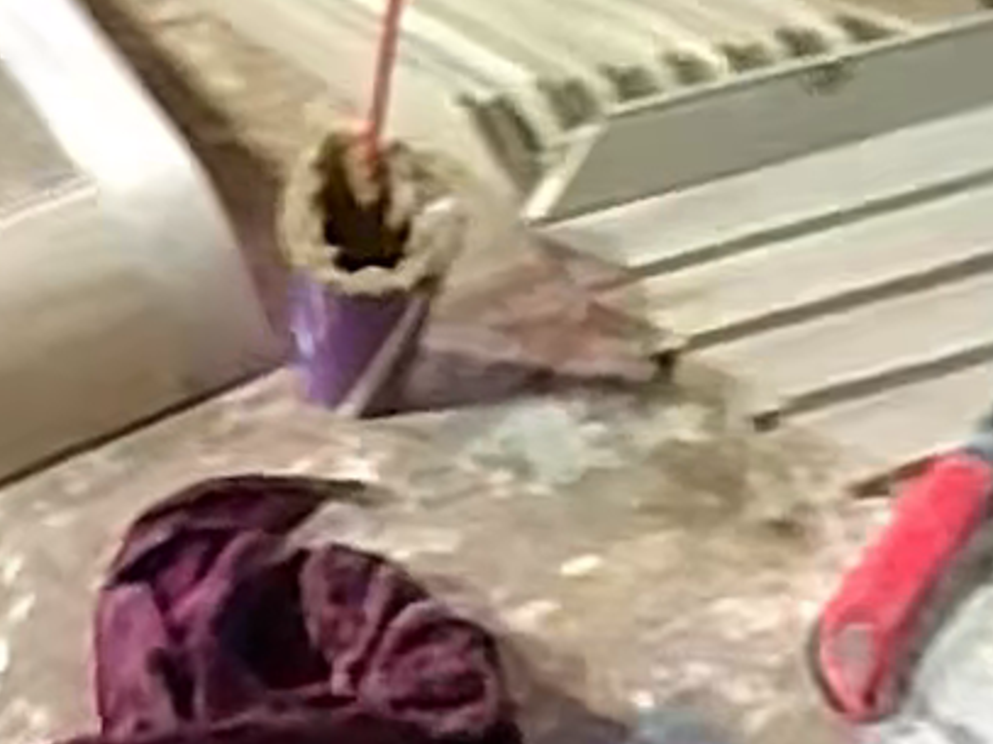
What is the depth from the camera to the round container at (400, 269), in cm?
93.0
